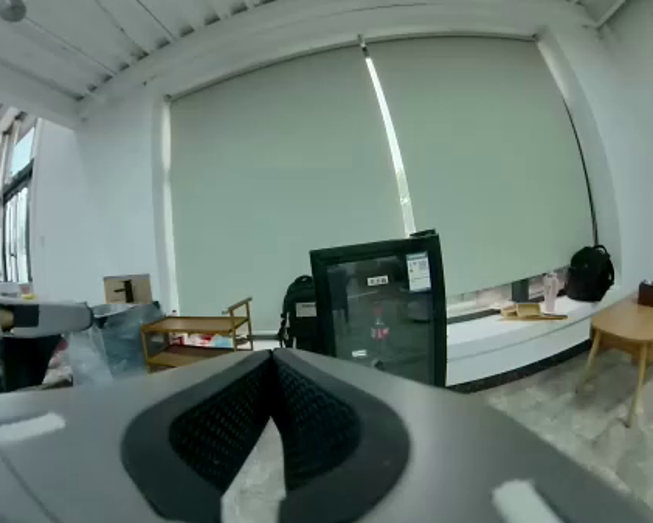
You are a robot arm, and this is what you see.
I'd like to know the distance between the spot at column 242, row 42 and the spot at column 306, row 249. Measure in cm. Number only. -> 176
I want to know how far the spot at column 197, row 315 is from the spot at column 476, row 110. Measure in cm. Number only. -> 271
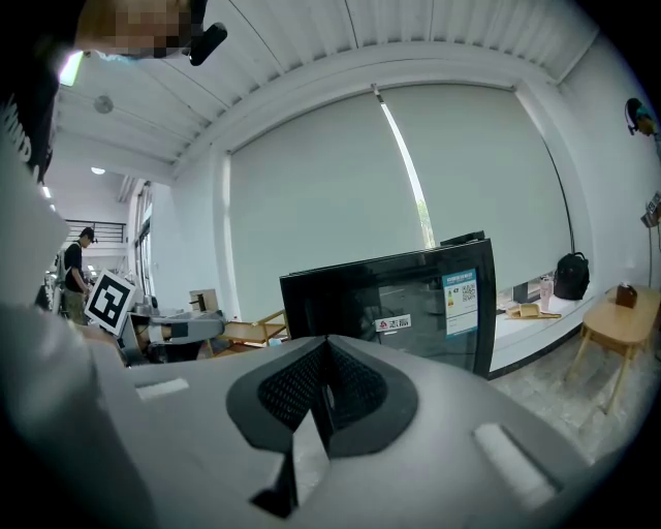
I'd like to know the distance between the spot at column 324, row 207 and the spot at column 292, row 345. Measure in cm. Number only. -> 120
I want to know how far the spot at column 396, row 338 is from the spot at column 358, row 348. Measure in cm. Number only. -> 21
